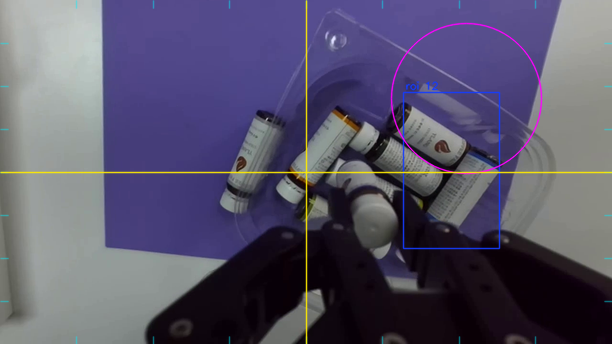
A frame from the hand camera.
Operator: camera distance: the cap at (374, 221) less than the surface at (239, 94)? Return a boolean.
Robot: True
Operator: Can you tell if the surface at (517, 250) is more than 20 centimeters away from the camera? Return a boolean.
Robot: False
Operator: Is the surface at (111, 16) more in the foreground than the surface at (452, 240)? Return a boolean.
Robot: False
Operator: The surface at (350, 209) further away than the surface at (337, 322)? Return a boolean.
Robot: True
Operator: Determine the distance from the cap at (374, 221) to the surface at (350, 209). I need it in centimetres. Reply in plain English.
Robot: 1.2 centimeters
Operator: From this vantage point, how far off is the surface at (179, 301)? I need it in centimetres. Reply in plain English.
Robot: Close to 8.9 centimeters.
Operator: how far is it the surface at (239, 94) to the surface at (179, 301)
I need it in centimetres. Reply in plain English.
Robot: Close to 20.4 centimeters.
